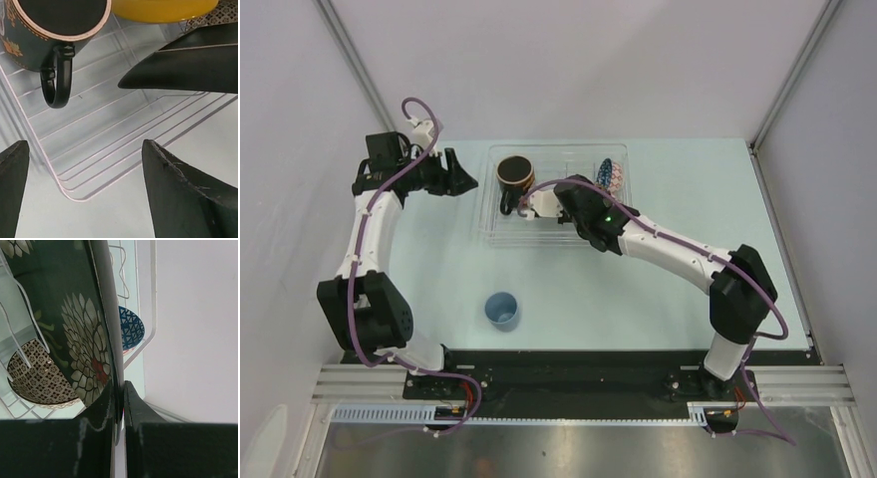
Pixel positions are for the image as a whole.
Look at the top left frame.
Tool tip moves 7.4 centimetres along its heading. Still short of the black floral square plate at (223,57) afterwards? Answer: yes
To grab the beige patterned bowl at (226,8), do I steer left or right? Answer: right
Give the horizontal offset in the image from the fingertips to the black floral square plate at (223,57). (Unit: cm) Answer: right 13.4 centimetres
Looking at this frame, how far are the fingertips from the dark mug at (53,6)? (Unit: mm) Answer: 162 millimetres
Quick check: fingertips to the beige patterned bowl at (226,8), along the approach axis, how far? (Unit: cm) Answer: 29.2 centimetres
